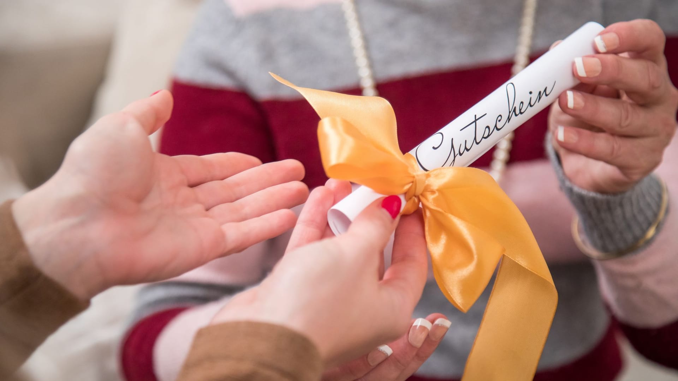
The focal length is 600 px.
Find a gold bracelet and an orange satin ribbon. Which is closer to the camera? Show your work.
Gold bracelet: pixel (632, 247), depth ~ 46.2 cm
Orange satin ribbon: pixel (451, 231), depth ~ 36.4 cm
Comparison: 36.4 < 46.2
Answer: orange satin ribbon
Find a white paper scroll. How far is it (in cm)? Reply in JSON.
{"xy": [488, 118], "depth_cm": 37.0}
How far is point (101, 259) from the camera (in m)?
0.34
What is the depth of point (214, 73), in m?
0.54
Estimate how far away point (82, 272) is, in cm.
33.7
